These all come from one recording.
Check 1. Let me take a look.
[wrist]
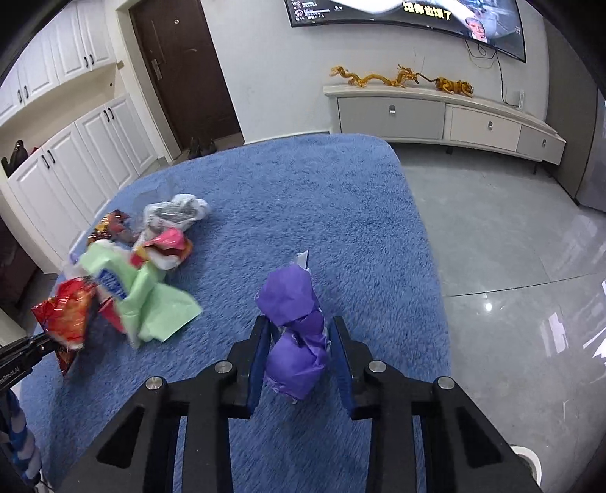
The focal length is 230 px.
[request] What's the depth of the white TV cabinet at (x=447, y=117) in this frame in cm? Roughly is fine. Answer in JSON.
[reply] {"answer_cm": 89}
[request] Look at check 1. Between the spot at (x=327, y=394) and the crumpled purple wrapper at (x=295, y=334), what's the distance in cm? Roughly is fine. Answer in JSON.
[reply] {"answer_cm": 4}
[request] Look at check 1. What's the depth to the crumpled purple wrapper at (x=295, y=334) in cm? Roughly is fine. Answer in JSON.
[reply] {"answer_cm": 11}
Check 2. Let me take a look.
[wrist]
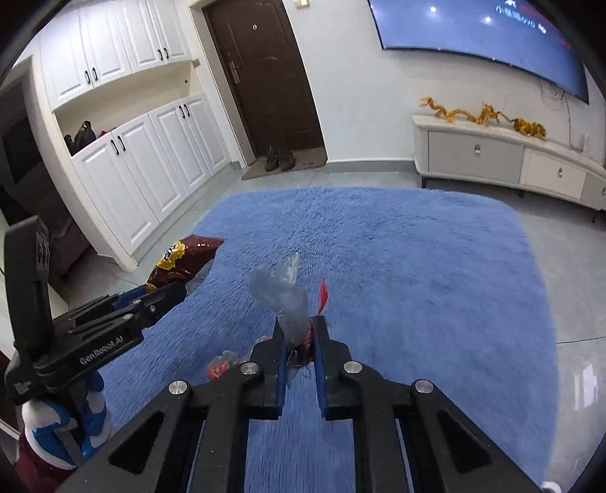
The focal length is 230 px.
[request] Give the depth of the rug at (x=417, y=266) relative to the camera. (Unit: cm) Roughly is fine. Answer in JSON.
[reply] {"answer_cm": 24}
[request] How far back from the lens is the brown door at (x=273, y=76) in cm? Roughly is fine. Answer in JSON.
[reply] {"answer_cm": 162}
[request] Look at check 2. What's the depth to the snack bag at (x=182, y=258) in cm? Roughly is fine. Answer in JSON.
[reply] {"answer_cm": 17}
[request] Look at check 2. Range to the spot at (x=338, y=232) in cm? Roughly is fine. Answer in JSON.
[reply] {"answer_cm": 31}
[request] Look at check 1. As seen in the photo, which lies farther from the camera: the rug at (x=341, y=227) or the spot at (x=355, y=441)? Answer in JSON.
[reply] {"answer": "rug at (x=341, y=227)"}
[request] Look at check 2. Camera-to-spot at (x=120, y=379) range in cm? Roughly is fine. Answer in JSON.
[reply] {"answer_cm": 22}
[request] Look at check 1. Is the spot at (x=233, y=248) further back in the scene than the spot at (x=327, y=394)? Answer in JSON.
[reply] {"answer": true}
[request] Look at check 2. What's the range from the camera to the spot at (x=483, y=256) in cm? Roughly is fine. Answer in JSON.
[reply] {"answer_cm": 21}
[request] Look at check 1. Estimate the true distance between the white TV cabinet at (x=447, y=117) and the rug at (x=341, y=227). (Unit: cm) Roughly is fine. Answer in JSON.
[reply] {"answer_cm": 129}
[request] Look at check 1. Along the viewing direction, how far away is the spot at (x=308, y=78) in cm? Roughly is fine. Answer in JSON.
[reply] {"answer_cm": 106}
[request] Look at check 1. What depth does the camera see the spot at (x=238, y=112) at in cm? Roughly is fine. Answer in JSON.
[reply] {"answer_cm": 129}
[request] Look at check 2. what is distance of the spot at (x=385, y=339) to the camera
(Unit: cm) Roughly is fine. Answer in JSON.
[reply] {"answer_cm": 19}
